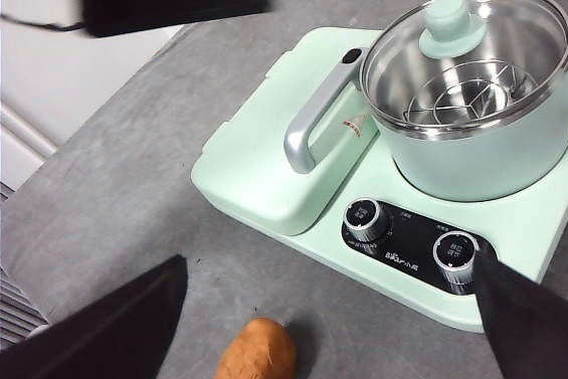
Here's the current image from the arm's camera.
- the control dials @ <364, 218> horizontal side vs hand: right
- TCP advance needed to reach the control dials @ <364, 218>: 22.5cm
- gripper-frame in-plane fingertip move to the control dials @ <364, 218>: right 2.8cm; down 10.8cm
